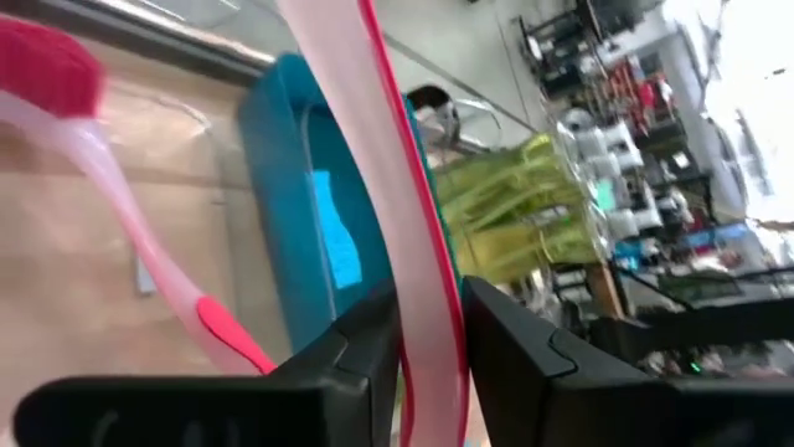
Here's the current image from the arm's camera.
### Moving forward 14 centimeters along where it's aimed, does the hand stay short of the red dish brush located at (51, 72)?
nope

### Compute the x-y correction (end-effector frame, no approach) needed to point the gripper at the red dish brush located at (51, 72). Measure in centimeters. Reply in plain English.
You'd go 17.0 centimeters to the left and 6.0 centimeters up.

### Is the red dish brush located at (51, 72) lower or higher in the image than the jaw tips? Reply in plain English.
In the image, the red dish brush located at (51, 72) appears higher than the jaw tips.

